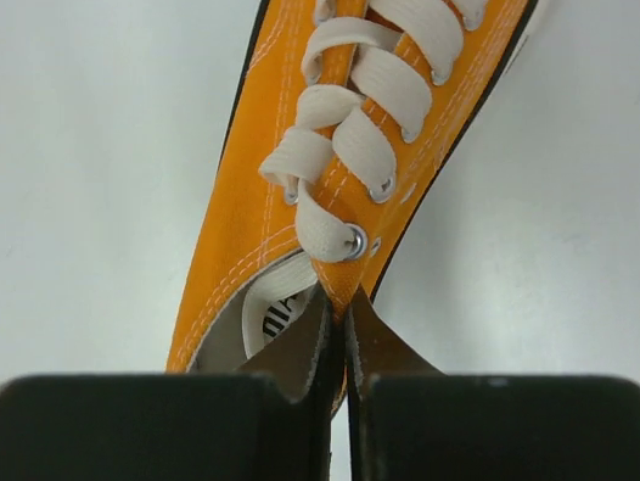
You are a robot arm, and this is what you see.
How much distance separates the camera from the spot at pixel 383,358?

Approximately 8.5 cm.

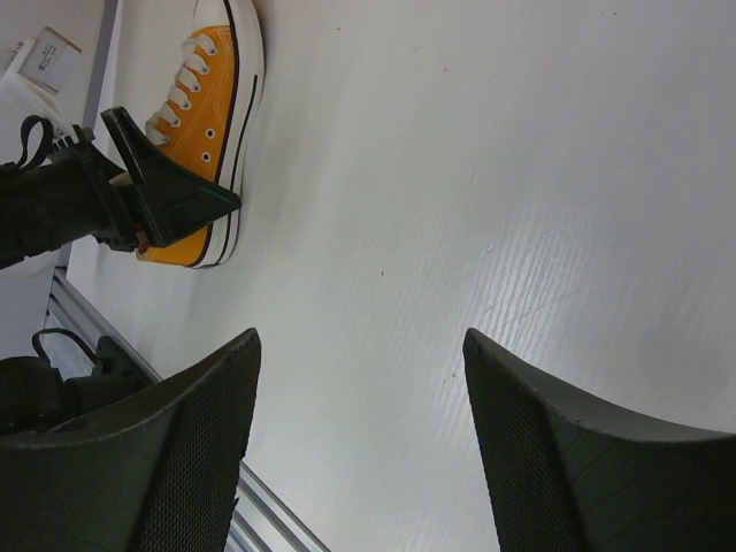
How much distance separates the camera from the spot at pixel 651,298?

Approximately 21.0 cm.

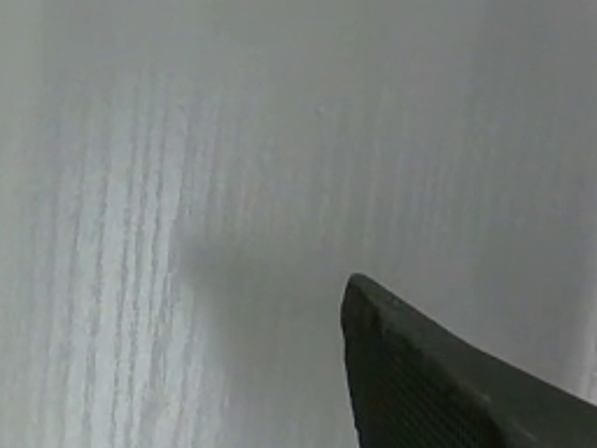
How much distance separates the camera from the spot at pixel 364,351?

Approximately 13.7 cm.

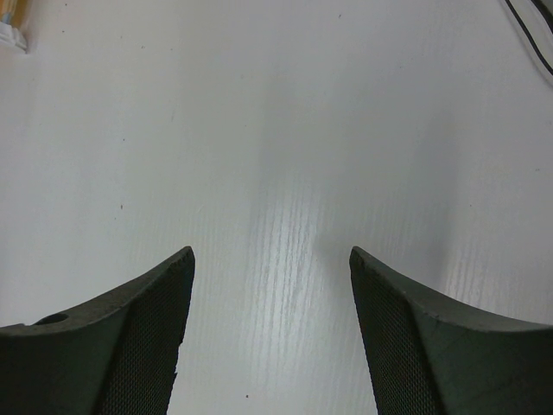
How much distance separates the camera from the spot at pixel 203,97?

Approximately 25.8 cm.

